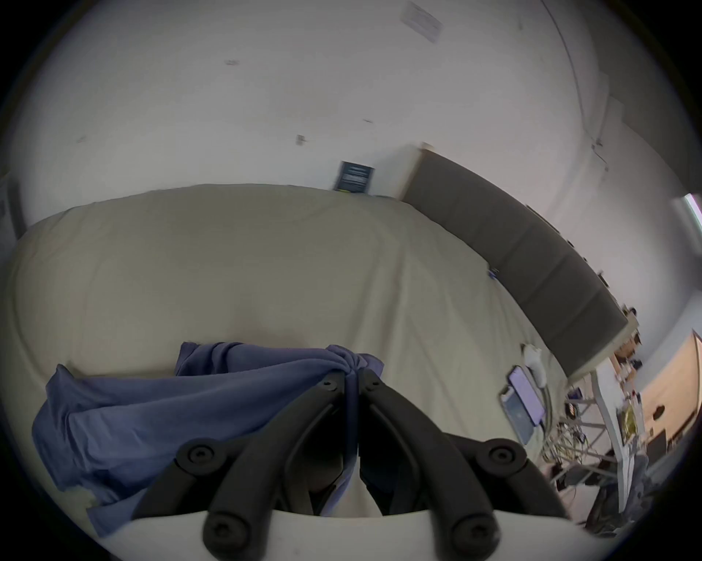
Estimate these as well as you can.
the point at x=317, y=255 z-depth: 43.1 centimetres
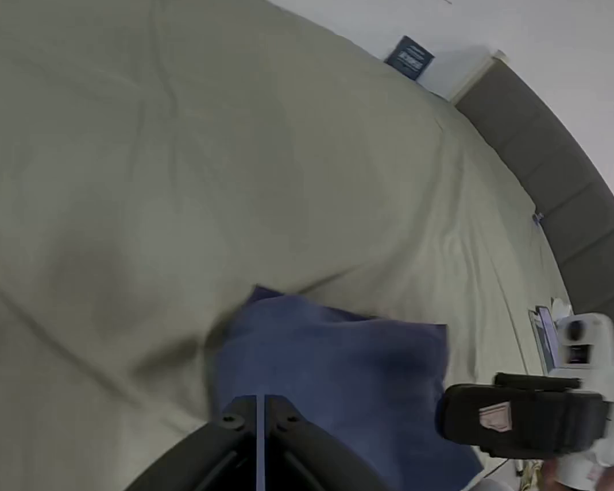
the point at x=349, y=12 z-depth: 93.8 centimetres
